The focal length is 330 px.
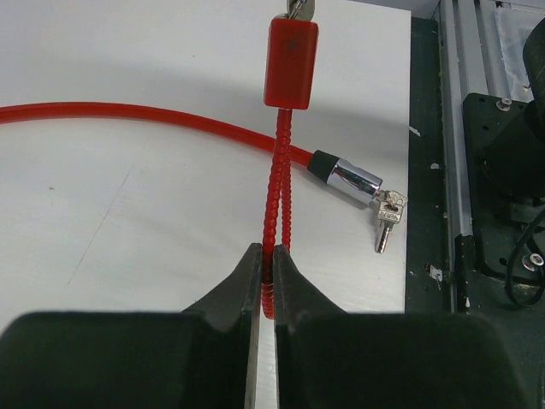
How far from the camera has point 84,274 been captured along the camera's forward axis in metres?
0.24

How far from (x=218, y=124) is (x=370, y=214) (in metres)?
0.16

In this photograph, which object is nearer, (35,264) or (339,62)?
(35,264)

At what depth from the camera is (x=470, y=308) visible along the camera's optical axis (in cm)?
23.6

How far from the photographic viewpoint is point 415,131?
1.144 ft

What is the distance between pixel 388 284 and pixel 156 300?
0.17 m

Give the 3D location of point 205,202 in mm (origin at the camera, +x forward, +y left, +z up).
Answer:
(274, 55, 2)

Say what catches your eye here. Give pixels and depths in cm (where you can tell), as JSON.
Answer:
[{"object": "lock", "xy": [291, 59], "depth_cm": 12.0}, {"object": "chrome cap", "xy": [353, 180], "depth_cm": 26.7}, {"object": "smooth red cable", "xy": [127, 112]}, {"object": "key", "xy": [299, 8]}]

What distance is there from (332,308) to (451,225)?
0.25m

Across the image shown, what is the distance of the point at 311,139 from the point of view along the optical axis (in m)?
0.31

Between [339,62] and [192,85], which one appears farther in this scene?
[339,62]

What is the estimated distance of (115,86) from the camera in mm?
341

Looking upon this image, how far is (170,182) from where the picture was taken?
0.28 metres

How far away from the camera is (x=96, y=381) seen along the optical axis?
0.098ft

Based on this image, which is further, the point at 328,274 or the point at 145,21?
the point at 145,21

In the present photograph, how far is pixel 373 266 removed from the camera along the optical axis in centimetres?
25.1

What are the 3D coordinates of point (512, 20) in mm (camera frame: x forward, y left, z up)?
(425, -310, 237)

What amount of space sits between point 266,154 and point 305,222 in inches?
2.99
